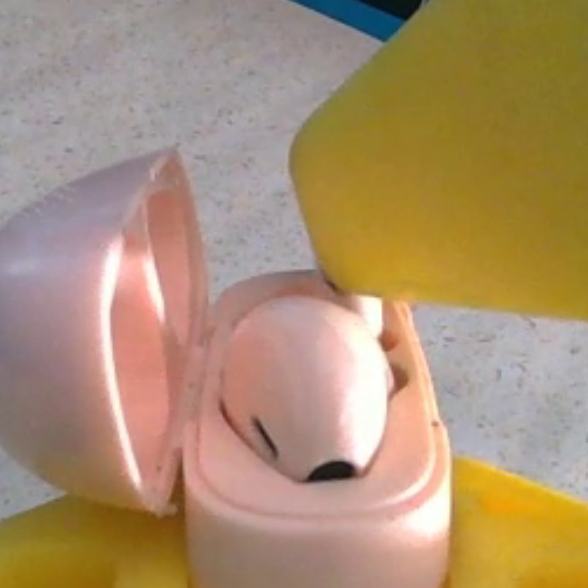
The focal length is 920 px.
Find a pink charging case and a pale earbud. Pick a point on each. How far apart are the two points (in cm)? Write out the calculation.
Pink charging case: at (319, 549), depth ≈ 6.0 cm
Pale earbud: at (308, 399), depth ≈ 6.5 cm
Difference in the image plane ≈ 0.9 cm
Depth difference = 6.5 − 6.0 = 0.5 cm
Total distance = √(difference in the image plane² + depth difference²) = √(0.9² + 0.5²) = 1.0 cm
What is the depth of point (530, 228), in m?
0.07
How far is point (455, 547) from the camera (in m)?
0.07
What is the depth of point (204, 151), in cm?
50.5
